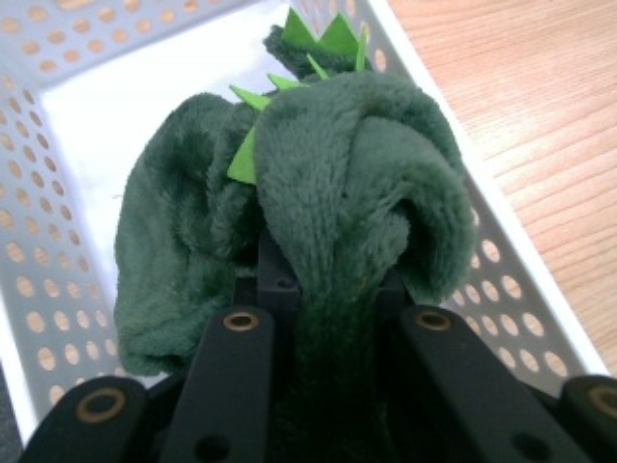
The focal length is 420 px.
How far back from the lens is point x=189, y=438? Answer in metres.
Around 0.049 m.

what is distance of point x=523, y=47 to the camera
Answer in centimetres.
24.0 cm, roughly.

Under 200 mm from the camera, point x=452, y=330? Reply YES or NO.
YES.

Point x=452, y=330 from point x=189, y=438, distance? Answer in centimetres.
4.7 cm or so.

